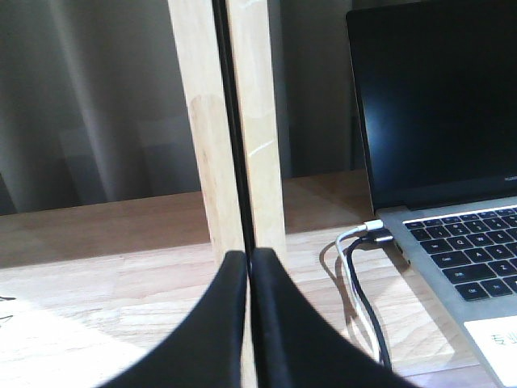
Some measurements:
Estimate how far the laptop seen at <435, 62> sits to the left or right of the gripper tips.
right: 201 millimetres

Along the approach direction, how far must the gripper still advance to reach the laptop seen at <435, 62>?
336 millimetres

